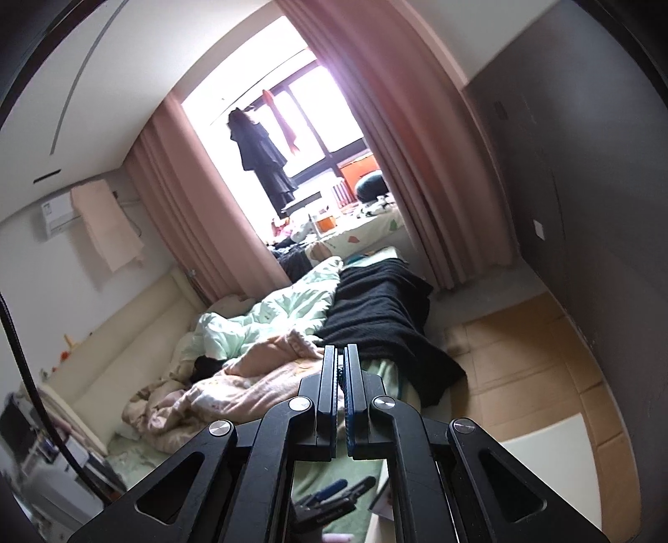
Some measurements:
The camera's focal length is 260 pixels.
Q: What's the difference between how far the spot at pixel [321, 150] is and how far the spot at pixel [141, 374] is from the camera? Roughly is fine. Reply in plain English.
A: By about 0.9 m.
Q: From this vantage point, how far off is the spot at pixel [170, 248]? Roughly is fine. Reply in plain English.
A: Depth: 2.0 m.
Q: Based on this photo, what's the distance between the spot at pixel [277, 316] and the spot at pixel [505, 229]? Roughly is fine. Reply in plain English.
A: ~1.5 m
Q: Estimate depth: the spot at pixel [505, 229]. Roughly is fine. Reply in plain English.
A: 1.3 m.
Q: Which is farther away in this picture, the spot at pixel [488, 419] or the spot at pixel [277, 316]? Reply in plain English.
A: The spot at pixel [277, 316] is further away.
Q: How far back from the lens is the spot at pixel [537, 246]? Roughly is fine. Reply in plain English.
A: Estimated at 1.1 m.
